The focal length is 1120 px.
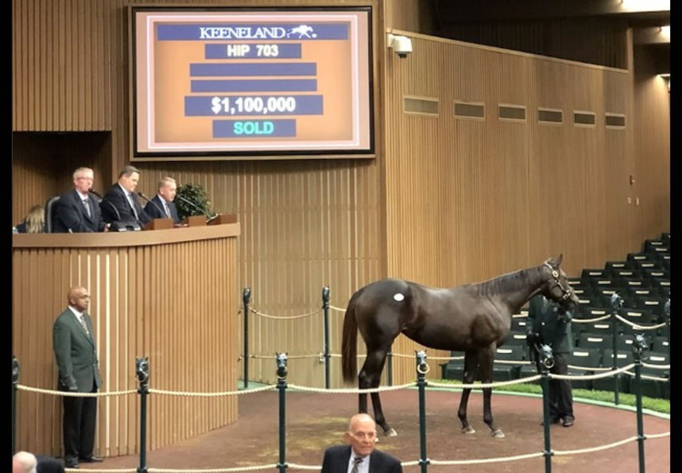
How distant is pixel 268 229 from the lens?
538 inches

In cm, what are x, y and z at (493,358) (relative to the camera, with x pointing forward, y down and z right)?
(1022, 112, 140)

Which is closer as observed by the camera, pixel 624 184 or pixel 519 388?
pixel 519 388

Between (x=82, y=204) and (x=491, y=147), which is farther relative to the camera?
(x=491, y=147)

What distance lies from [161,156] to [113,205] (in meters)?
3.03

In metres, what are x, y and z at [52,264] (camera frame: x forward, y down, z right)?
(9.22, 0.23, -2.39)

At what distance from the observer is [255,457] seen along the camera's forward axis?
30.3 feet

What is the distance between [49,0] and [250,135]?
2.82m

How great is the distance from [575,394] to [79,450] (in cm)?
559

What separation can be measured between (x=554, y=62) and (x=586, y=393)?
800 cm

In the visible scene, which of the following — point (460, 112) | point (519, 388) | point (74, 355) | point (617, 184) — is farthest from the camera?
point (617, 184)

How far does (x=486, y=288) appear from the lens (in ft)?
33.8

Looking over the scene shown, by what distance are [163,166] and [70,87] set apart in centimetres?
141

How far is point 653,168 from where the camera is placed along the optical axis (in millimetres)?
23766

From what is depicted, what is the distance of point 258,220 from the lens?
1363 centimetres

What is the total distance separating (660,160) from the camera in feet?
79.2

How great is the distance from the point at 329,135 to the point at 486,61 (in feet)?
14.3

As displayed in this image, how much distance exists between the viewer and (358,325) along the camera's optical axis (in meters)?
9.98

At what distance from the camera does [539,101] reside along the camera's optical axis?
18.1 meters

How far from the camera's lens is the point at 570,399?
34.2ft

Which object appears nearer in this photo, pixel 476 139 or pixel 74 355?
pixel 74 355

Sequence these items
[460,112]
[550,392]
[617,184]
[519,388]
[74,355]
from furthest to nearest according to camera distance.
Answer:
[617,184]
[460,112]
[519,388]
[550,392]
[74,355]

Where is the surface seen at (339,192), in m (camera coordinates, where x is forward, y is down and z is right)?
(13.54, -0.54, -0.02)
